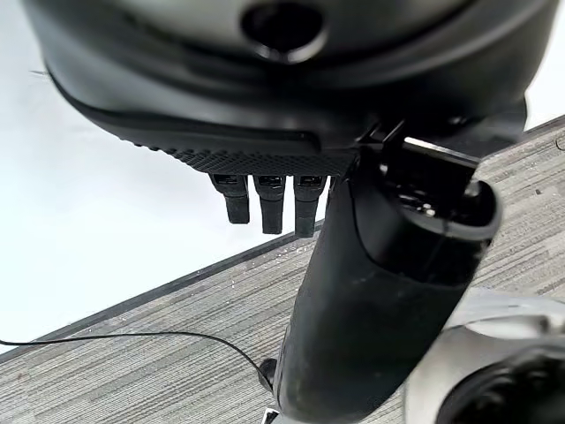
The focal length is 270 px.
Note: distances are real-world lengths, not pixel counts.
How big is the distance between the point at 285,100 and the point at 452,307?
0.06 metres

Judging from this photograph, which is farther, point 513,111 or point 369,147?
point 513,111

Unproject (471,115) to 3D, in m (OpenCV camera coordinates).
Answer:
(0.042, -0.025, 0.064)

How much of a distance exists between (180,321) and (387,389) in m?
0.69

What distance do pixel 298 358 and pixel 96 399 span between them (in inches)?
32.54

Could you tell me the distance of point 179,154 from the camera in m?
0.07

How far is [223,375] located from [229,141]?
28.61 inches

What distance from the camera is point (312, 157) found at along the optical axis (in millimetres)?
72

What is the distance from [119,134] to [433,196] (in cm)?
7.3

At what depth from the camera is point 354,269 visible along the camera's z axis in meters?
0.06

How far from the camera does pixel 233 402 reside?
0.65 m

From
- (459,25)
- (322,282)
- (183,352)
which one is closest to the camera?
(459,25)

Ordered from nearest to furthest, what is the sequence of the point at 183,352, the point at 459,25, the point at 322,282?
the point at 459,25 → the point at 322,282 → the point at 183,352

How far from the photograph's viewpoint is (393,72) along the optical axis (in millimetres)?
57

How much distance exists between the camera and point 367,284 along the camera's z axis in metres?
0.06

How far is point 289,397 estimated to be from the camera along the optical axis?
0.10 meters

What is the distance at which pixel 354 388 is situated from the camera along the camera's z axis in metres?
0.08

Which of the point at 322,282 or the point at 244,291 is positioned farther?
the point at 244,291

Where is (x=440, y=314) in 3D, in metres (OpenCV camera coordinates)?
(0.034, 0.022, 0.063)

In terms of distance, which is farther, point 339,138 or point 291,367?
point 291,367

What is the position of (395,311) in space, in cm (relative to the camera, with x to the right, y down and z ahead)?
(2.3, 2.1, 6.3)

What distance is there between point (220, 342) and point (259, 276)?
18.6 centimetres

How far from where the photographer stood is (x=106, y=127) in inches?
2.46
